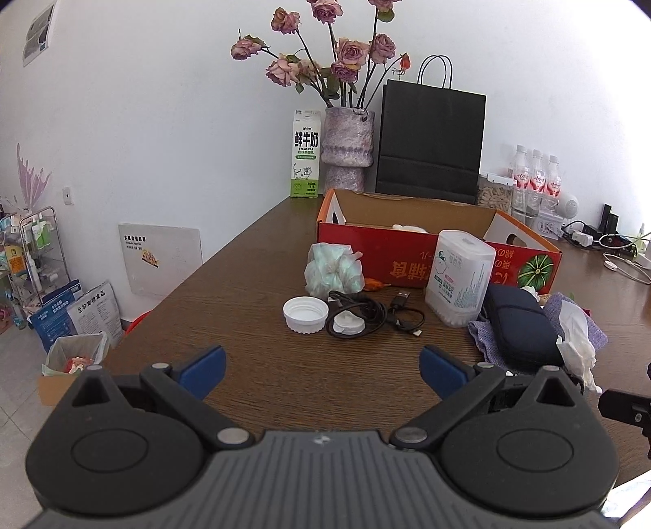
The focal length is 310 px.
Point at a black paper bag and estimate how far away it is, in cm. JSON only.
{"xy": [431, 140], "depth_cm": 66.2}
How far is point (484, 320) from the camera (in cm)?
29.1
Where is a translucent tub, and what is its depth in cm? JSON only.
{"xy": [460, 283], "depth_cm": 27.0}
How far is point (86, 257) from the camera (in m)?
1.172
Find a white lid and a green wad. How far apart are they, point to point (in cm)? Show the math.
White lid: pixel (305, 314), depth ~ 27.7 cm
Green wad: pixel (335, 272), depth ~ 29.4 cm
Gap across the image ~ 4.8 cm
Depth gap = 29.4 - 27.7 = 1.7 cm
Total distance = sqrt(gap across the image**2 + depth gap**2) = sqrt(4.8**2 + 1.7**2) = 5.1 cm
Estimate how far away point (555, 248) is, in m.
0.330
